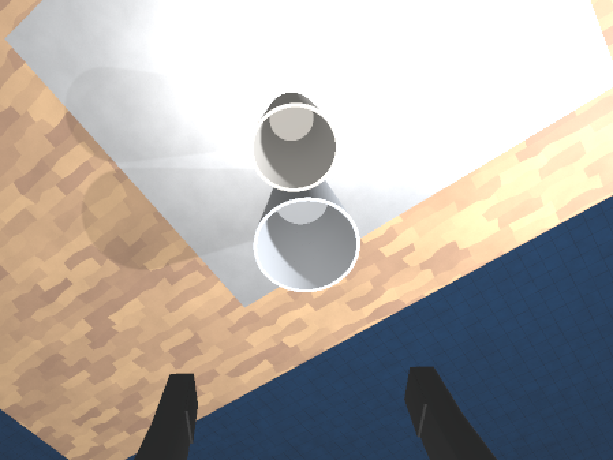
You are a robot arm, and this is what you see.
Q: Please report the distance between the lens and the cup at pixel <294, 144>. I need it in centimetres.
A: 46.3 centimeters.
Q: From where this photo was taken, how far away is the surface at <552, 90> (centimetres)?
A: 47.1 centimeters.
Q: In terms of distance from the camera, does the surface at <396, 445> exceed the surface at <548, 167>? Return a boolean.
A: True
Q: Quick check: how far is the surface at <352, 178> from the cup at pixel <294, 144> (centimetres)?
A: 7.4 centimeters.
